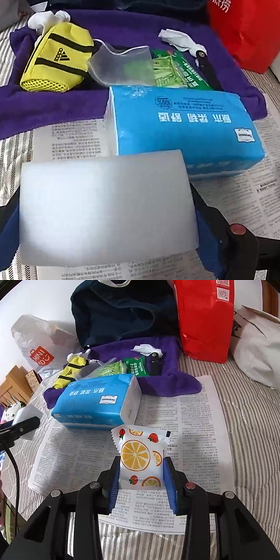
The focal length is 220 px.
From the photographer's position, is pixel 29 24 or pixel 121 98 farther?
pixel 29 24

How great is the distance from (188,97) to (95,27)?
9.08 inches

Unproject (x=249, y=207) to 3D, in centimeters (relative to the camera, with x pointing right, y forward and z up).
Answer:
(13.1, 22.3, -7.9)

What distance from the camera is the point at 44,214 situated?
0.278 feet

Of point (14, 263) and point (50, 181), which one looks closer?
point (50, 181)

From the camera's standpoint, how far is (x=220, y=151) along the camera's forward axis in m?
0.18

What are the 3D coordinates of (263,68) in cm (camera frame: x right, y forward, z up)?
(26.8, 38.6, 14.3)

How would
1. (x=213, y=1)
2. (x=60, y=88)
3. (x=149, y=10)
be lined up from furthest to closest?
(x=213, y=1), (x=149, y=10), (x=60, y=88)

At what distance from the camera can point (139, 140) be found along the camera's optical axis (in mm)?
172

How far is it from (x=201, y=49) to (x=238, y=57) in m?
0.08

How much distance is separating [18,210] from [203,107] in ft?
0.59

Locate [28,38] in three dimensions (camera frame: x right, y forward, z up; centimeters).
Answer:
(-15.5, 25.4, 14.6)

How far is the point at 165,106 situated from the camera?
0.19 m

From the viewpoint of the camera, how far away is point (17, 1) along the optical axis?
0.31 m

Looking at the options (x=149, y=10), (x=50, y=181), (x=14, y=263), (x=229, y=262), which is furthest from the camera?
(x=149, y=10)

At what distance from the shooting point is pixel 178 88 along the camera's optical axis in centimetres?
21.3

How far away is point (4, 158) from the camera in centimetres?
19.5

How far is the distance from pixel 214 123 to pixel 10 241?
0.613 feet

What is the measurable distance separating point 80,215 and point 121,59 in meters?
0.22

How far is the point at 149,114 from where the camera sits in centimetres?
18.6

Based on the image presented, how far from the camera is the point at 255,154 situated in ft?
0.64

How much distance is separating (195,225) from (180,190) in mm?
18
